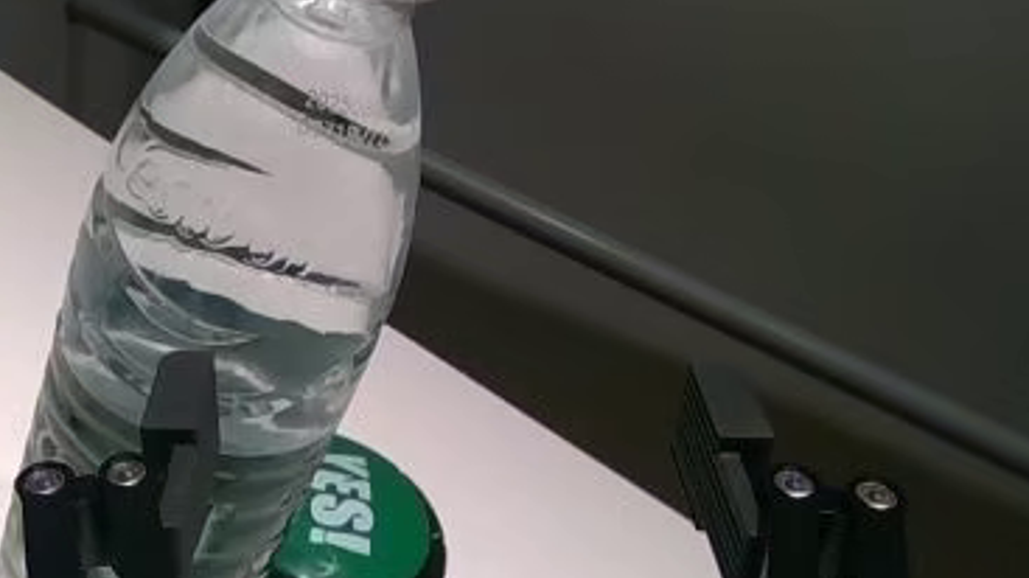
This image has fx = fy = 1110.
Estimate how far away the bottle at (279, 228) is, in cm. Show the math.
True size: about 5.4 cm
Opposite edges: (111, 155), (396, 279)
Size in the image = sqrt((396 - 111)^2 + (279 - 155)^2) = 311 px
Depth = focal length * true size / size in the image = 1110 * 5.4 / 311 = 19.3 cm
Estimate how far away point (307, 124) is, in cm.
17.6
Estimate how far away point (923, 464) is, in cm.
91.0
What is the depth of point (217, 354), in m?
0.187
